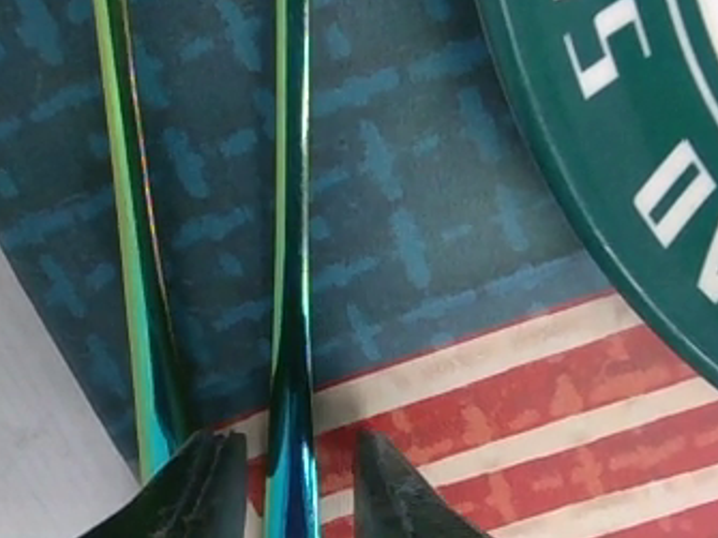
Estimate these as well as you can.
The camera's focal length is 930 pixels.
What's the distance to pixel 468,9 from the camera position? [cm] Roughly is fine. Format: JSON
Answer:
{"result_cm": 13}
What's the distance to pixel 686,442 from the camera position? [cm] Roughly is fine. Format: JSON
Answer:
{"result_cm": 15}
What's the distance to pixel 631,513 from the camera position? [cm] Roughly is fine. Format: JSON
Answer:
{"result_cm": 16}
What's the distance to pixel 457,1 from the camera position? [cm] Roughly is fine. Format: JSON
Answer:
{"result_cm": 13}
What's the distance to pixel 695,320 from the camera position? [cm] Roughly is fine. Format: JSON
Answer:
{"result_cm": 12}
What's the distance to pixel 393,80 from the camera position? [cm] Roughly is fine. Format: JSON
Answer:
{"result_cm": 13}
